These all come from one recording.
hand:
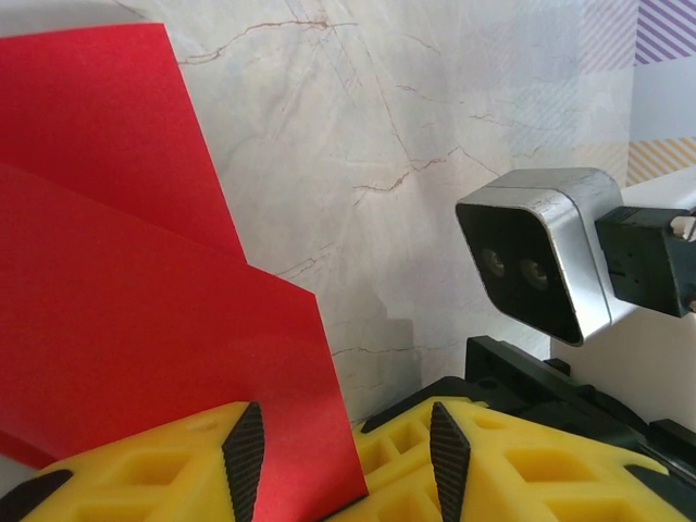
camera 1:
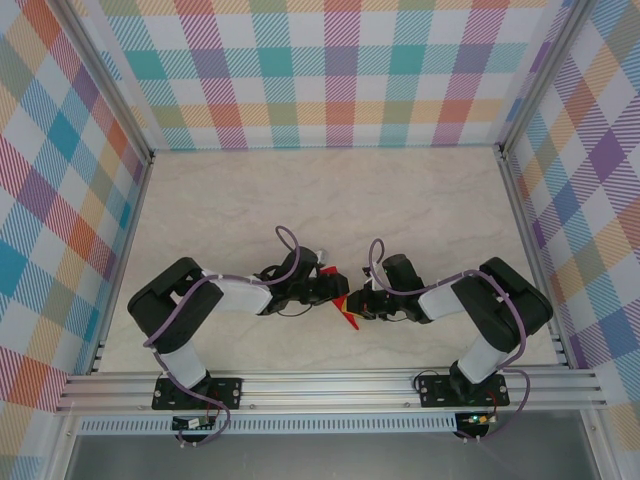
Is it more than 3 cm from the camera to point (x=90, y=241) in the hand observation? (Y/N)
Y.

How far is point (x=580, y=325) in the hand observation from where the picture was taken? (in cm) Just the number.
10.6

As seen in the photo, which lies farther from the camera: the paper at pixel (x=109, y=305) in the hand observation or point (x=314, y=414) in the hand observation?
point (x=314, y=414) in the hand observation

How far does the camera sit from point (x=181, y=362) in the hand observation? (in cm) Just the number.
8.1

